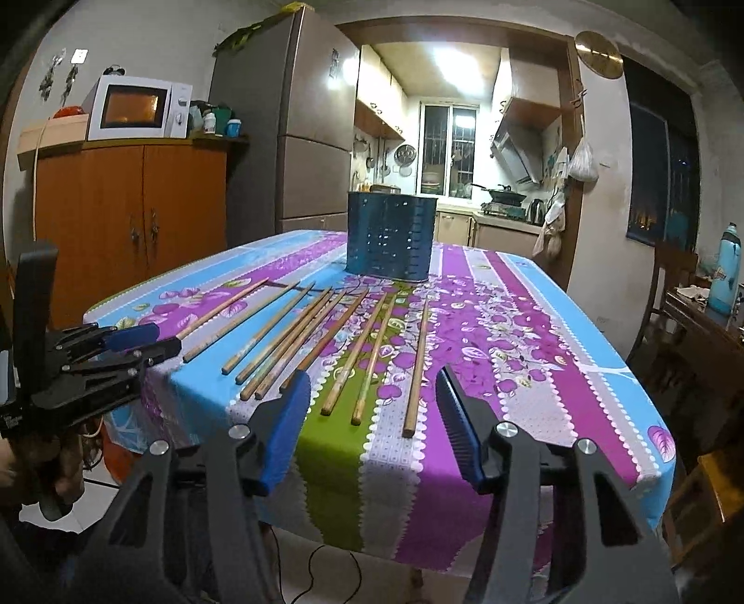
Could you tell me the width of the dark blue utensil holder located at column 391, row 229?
14.1cm
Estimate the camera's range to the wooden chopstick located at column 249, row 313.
31.6cm
